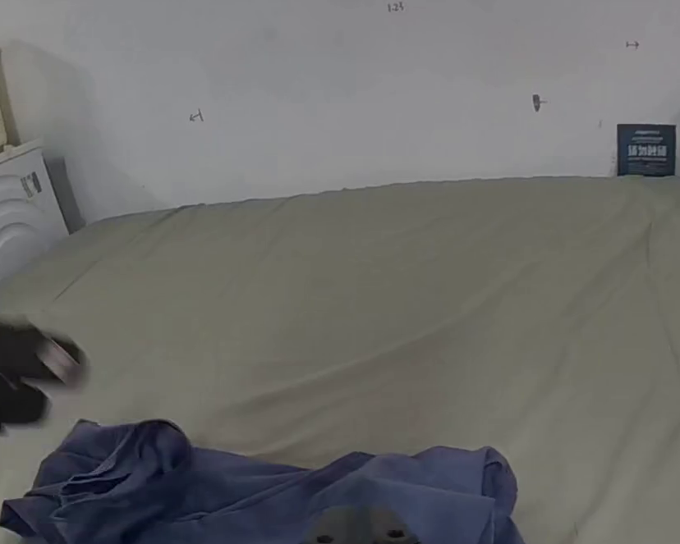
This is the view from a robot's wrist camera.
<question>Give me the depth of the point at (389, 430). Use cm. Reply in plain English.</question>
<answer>From the lens, the point at (389, 430) is about 41.2 centimetres away.</answer>
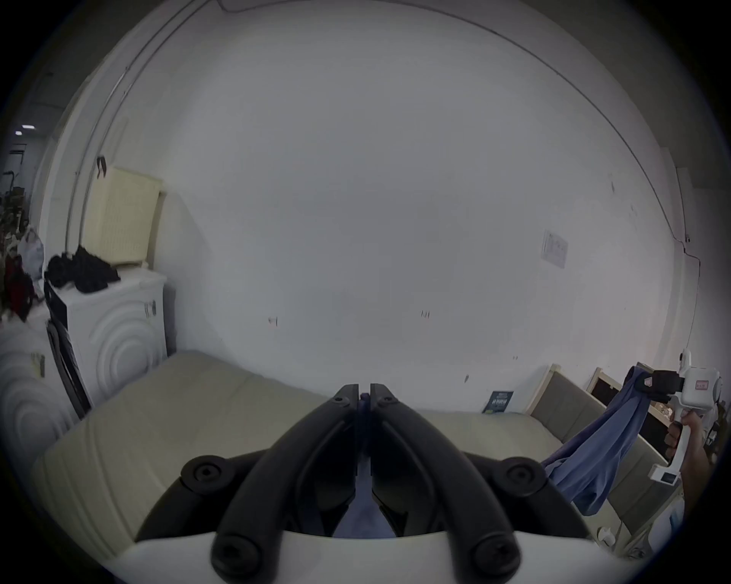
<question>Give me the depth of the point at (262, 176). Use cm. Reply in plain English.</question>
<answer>From the lens, the point at (262, 176) is about 87.2 centimetres away.</answer>
